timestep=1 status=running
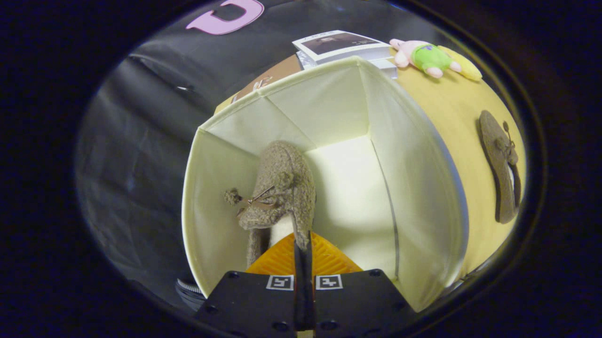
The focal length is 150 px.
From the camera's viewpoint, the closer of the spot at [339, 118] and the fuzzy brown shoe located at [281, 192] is the fuzzy brown shoe located at [281, 192].
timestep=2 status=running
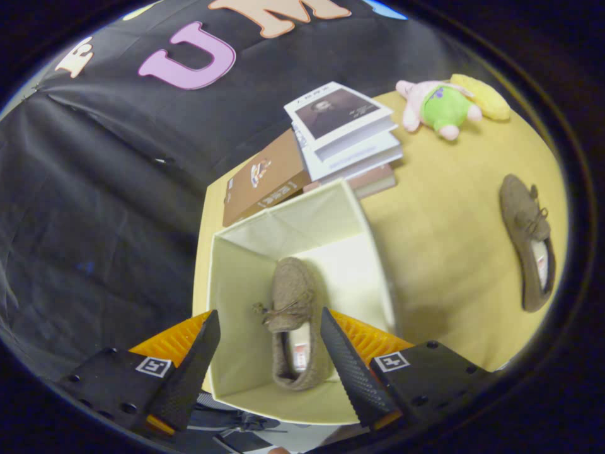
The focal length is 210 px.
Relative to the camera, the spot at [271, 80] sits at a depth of fifty-five centimetres.
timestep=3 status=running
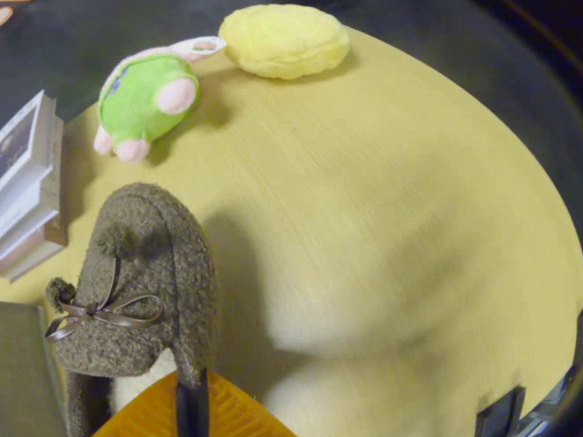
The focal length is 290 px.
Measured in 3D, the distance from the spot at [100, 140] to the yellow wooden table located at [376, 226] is thirty-eight centimetres.
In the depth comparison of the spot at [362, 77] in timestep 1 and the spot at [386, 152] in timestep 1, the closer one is the spot at [362, 77] in timestep 1.
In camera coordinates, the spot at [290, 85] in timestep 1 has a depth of twelve centimetres.
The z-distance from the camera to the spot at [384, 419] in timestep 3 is seventeen centimetres.
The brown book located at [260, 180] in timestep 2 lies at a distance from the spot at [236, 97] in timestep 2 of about forty-seven centimetres.
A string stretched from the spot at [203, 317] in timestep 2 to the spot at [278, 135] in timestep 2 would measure eighty-three centimetres.
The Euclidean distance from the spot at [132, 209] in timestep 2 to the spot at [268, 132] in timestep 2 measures sixty-five centimetres.
